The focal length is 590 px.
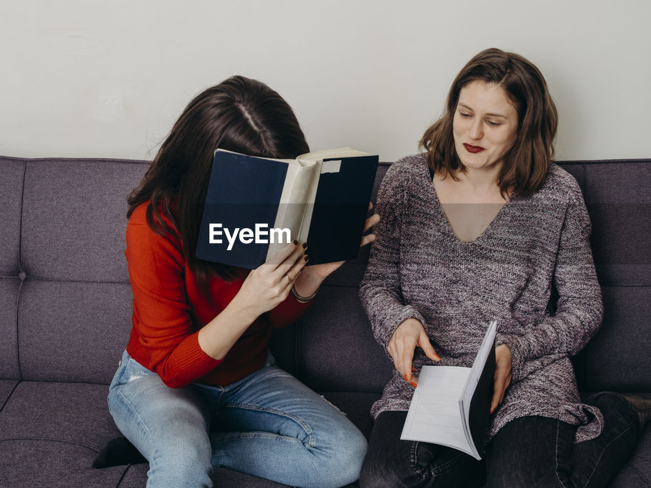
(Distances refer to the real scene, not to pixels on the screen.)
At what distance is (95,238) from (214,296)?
1.30 ft

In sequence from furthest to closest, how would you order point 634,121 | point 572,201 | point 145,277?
1. point 634,121
2. point 572,201
3. point 145,277

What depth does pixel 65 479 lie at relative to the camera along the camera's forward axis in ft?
3.47

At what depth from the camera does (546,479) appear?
3.34ft

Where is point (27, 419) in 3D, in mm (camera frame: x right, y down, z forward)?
(-622, 366, 1234)

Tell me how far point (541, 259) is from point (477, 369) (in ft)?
1.41

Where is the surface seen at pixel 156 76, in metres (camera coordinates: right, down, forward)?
(-0.45, -0.45, 1.57)

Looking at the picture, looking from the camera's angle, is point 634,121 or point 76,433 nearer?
point 76,433

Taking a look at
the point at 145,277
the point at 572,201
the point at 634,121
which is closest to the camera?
the point at 145,277

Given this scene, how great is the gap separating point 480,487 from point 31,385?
101 centimetres

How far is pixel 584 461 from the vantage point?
1.06 m

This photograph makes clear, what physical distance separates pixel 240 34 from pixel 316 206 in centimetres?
76

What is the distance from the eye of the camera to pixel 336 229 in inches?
42.2

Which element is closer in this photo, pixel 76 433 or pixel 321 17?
pixel 76 433

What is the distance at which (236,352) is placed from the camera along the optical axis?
1.24 m

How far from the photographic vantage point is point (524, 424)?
1123mm

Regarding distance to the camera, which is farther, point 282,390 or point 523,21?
point 523,21

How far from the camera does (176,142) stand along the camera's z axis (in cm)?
105

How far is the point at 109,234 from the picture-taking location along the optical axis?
1387 millimetres

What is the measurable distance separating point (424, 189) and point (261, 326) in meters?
0.47

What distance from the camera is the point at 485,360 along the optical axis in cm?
98

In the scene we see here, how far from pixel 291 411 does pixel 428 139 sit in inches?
26.9

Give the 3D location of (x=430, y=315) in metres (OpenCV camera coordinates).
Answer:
(0.23, 0.16, 1.31)
